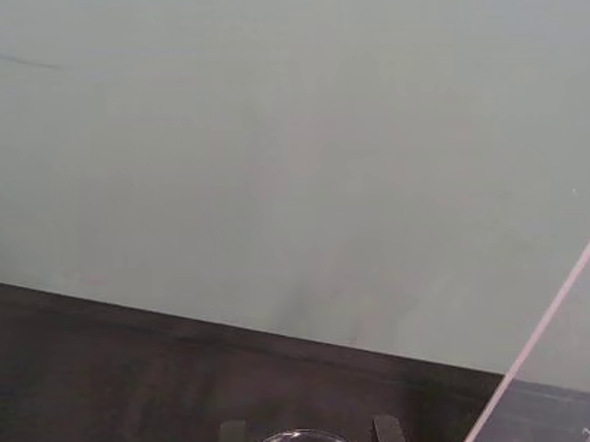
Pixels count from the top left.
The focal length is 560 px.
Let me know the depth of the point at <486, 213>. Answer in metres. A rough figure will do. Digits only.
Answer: 0.69
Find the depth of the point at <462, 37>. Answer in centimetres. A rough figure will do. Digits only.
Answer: 57
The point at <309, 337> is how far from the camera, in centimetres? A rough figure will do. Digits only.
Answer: 85
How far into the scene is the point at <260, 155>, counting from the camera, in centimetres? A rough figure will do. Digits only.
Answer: 66
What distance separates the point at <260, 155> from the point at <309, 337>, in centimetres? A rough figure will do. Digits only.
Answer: 32
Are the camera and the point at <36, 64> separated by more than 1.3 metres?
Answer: No.
